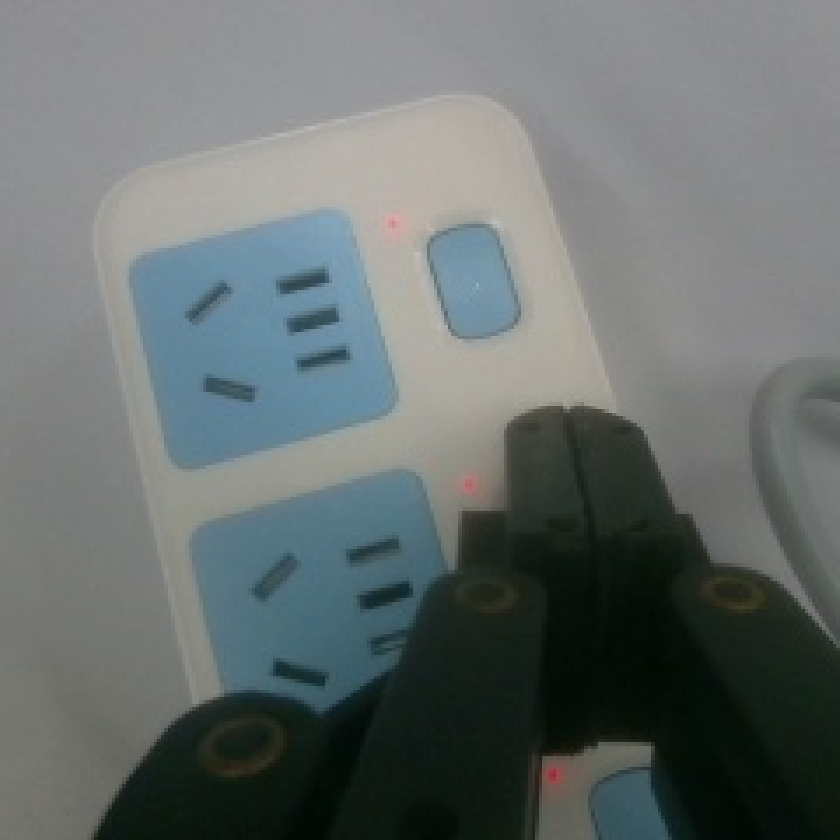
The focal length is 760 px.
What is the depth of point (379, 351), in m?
0.114
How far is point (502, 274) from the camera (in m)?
0.117
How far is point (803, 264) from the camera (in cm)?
15.0
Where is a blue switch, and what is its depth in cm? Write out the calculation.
Position in the image: (474, 285)
Endpoints: (455, 226), (492, 335)
Size in pixels = sqrt((492 - 455)^2 + (335 - 226)^2) = 115 px
True size: about 1.8 cm
Depth = focal length * true size / size in pixels = 760 * 1.8 / 115 = 11.9 cm
